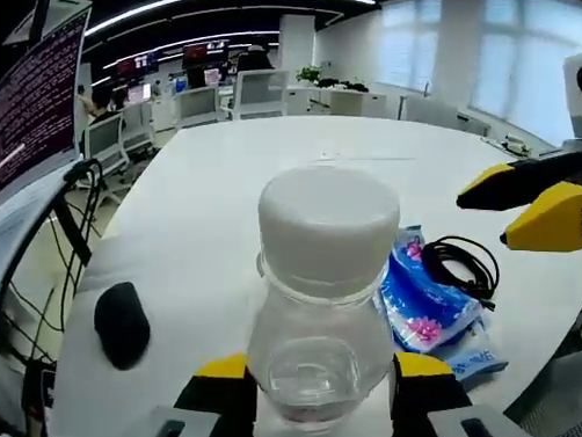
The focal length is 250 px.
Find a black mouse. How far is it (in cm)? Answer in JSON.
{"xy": [122, 325], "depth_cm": 17.0}
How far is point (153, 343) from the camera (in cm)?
18.2
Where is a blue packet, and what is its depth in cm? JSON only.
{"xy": [430, 314], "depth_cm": 20.6}
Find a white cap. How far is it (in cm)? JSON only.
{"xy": [328, 218], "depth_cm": 5.2}
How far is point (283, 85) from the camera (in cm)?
171.1
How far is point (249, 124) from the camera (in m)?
0.846
